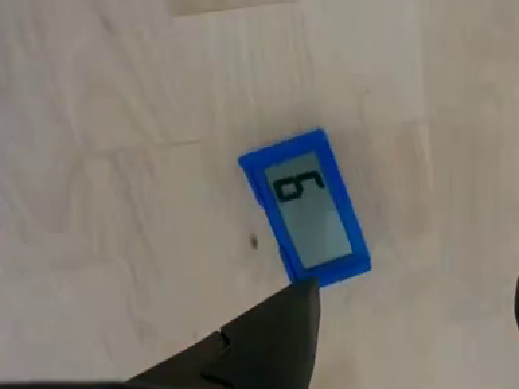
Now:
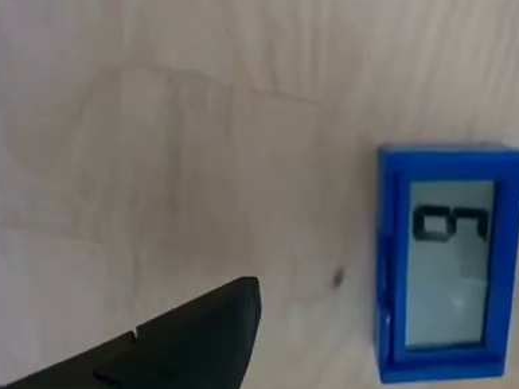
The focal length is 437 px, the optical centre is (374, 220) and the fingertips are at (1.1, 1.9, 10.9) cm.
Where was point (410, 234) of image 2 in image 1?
[277, 200]
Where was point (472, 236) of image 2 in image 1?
[315, 188]
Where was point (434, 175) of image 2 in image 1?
[274, 161]
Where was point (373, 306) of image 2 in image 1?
[279, 252]
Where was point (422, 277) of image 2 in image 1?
[297, 223]
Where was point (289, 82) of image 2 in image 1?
[176, 133]
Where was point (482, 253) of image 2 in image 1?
[326, 196]
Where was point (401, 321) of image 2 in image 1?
[294, 253]
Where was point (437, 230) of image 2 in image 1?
[292, 192]
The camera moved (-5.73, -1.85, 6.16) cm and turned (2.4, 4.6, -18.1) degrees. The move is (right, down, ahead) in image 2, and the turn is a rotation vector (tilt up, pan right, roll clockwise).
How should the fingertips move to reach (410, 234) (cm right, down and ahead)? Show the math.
Match in image 1: (277, 200)
Lens distortion: small
With the camera's turn undone = (277, 200) rotated by (-2.4, -4.6, 18.1) degrees = (249, 183)
Disparity in x = 249 - 410 = -161 px
Pixels from centre = 249 - 374 = -125 px
Depth = (focal length × move right - pixels from centre × move ahead) / disparity = (437 × (-5.73) - (-125) × 6.16) / (-161) = (-2504.01 - (-770)) / (-161) = -1734.01 / (-161) = 10.8 cm
Right of the camera = (x - centre x) × depth / focal length = (410 - 374) × 10.8 / 437 = 0.9 cm
Down from the camera = (y - centre y) × depth / focal length = (234 - 220) × 10.8 / 437 = 0.3 cm
From the fingertips = (right, down, depth) - fingertips = (0.9, 0.3, 10.8) - (1.1, 1.9, 10.9) = (-0.2, -1.6, -0.1) cm
If I closed now, would that point be between the fingertips? maybe
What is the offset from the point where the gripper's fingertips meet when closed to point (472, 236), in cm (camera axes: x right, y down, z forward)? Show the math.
Match in image 1: (315, 188)
Lens distortion: small
With the camera's turn undone = (315, 188) rotated by (-2.4, -4.6, 18.1) degrees = (290, 183)
Disparity in x = 290 - 472 = -182 px
Pixels from centre = 290 - 374 = -84 px
Depth = (focal length × move right - pixels from centre × move ahead) / disparity = (437 × (-5.73) - (-84) × 6.16) / (-182) = (-2504.01 - (-517.44)) / (-182) = -1986.57 / (-182) = 10.9 cm
Right of the camera = (x - centre x) × depth / focal length = (472 - 374) × 10.9 / 437 = 2.4 cm
Down from the camera = (y - centre y) × depth / focal length = (236 - 220) × 10.9 / 437 = 0.4 cm
From the fingertips = (right, down, depth) - fingertips = (2.4, 0.4, 10.9) - (1.1, 1.9, 10.9) = (1.3, -1.5, 0.0) cm
If I closed now, would that point be between the fingertips? maybe
